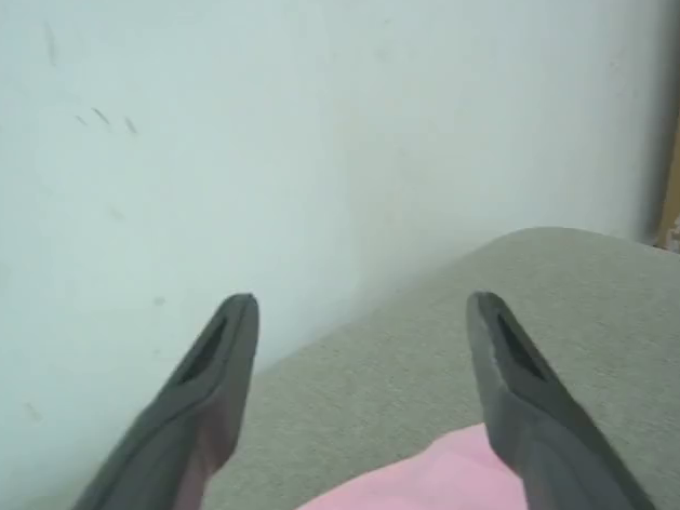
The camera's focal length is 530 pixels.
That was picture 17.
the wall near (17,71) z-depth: 37.2 cm
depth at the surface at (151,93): 42.7 cm
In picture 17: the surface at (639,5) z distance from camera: 77.2 cm
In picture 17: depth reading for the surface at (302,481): 31.0 cm
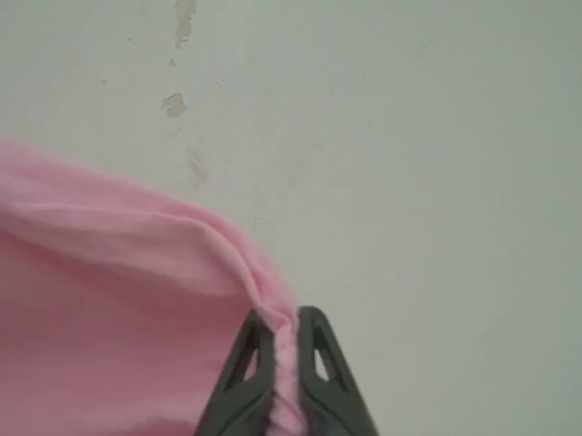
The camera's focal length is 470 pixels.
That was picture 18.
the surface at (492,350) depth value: 26.2 cm
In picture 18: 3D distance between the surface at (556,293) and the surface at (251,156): 19.8 cm
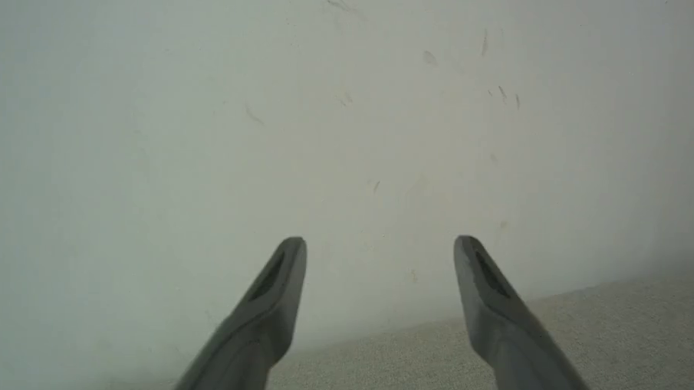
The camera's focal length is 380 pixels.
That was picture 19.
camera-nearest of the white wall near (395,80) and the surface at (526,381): the surface at (526,381)
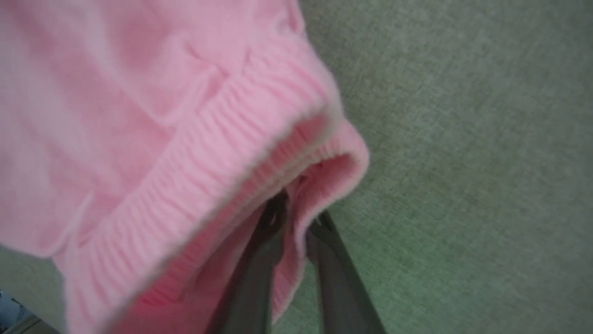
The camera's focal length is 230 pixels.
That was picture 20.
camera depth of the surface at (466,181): 9.0 cm
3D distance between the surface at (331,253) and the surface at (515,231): 8.4 cm
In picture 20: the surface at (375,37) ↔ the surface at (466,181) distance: 6.7 cm
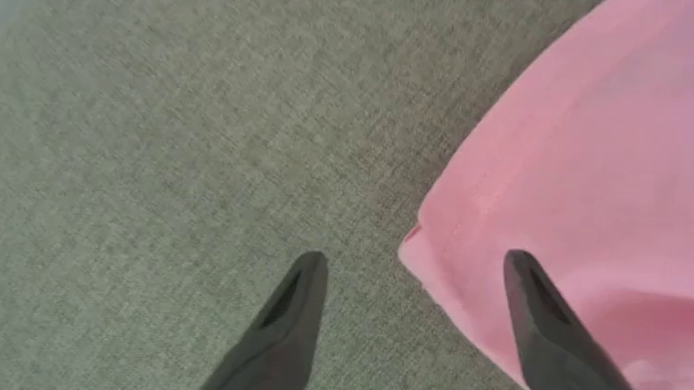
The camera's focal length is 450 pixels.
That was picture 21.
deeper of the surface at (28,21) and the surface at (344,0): the surface at (28,21)
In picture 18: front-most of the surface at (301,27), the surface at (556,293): the surface at (556,293)
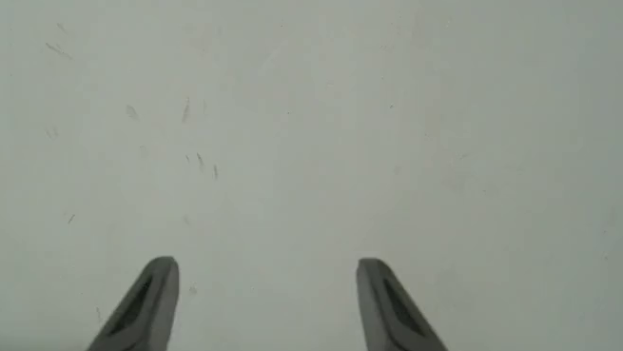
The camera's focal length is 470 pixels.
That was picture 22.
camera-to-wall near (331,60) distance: 50.3 cm
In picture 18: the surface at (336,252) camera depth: 28.4 cm
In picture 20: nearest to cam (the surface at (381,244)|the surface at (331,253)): the surface at (331,253)
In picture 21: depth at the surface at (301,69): 17.3 cm
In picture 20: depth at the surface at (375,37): 8.6 cm
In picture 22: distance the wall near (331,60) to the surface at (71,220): 36.3 cm
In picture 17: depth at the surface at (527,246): 52.4 cm
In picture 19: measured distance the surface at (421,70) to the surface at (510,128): 12.9 cm
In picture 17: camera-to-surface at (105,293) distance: 47.0 cm
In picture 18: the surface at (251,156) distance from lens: 30.2 cm
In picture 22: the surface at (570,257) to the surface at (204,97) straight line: 44.1 cm
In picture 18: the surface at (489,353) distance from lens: 26.2 cm
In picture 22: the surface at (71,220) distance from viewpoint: 55.3 cm
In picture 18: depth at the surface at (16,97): 33.4 cm
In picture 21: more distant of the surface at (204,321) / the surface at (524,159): the surface at (204,321)
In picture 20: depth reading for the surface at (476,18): 8.5 cm
